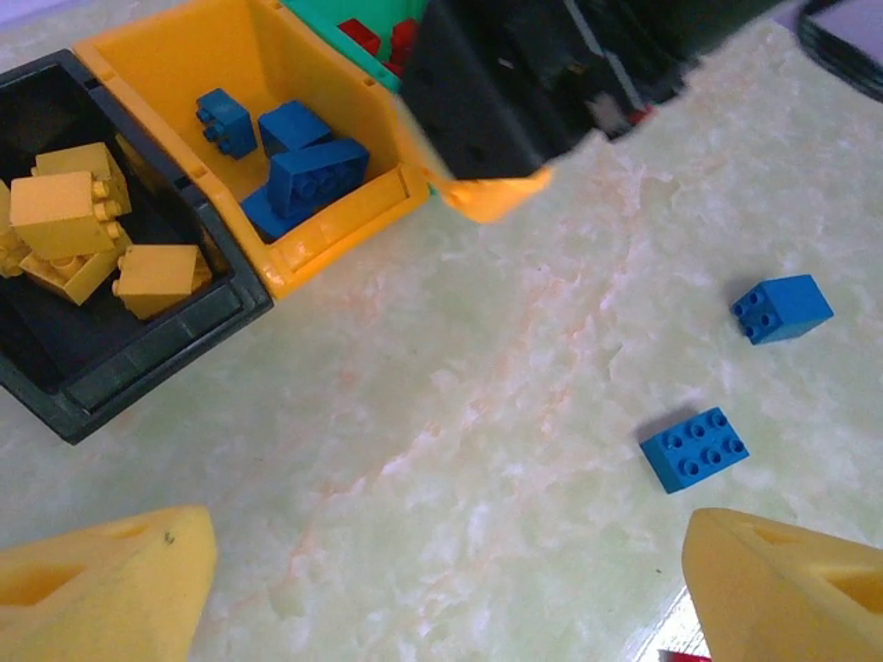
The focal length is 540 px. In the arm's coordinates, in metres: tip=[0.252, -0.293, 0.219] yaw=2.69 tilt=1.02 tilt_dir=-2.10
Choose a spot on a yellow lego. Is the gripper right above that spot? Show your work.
Yellow lego: at (157, 275)
Going straight down, the gripper lands at: (401, 581)
Offset right in the image ~ -0.143 m
Offset up in the image ~ 0.148 m
Image right, in the arm's axes = (cos(yaw), sin(yaw)) = (cos(2.69), sin(2.69)) = (-0.900, 0.436)
Image up, in the arm's axes = (-sin(yaw), cos(yaw)) = (-0.436, -0.900)
Move = offset right * image right + offset up * image up = -0.143 * (-0.900, 0.436) + 0.148 * (-0.436, -0.900) = (0.064, -0.196) m
Target = tip + move = (0.252, -0.293) + (0.064, -0.196) = (0.316, -0.489) m
Distance to move = sqrt(0.064**2 + (-0.196)**2) = 0.206 m
Lined up (within 0.02 m)? 0.206 >= 0.02, so no
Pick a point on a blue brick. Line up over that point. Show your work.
Blue brick: at (704, 444)
Going straight down, the gripper lands at: (401, 581)
Offset right in the image ~ 0.165 m
Offset up in the image ~ 0.072 m
Image right, in the arm's axes = (cos(yaw), sin(yaw)) = (cos(2.69), sin(2.69)) = (-0.900, 0.436)
Image up, in the arm's axes = (-sin(yaw), cos(yaw)) = (-0.436, -0.900)
Move = offset right * image right + offset up * image up = 0.165 * (-0.900, 0.436) + 0.072 * (-0.436, -0.900) = (-0.180, 0.007) m
Target = tip + move = (0.252, -0.293) + (-0.180, 0.007) = (0.072, -0.286) m
Distance to move = sqrt((-0.180)**2 + 0.007**2) = 0.180 m
Lined up before the move (within 0.02 m)? 0.180 >= 0.02, so no
